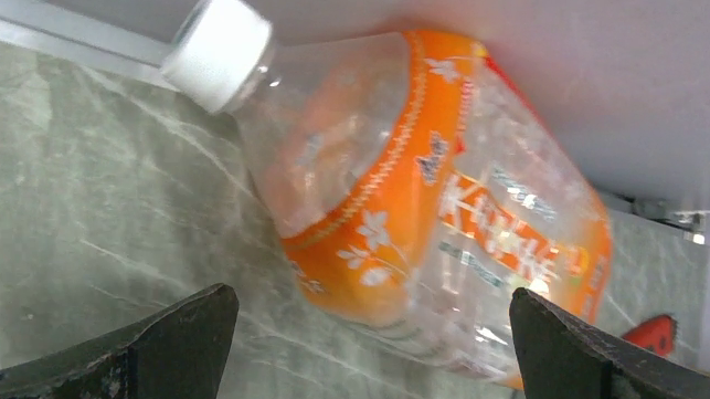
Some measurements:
What's the distance from the claw tips to the bottle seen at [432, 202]? I need it in mm. Tell me briefly.
34 mm from the fingertips.
How far is the cap from the end of the gripper fingers? I need it in mm. Tell me briefly.
The gap is 84 mm.
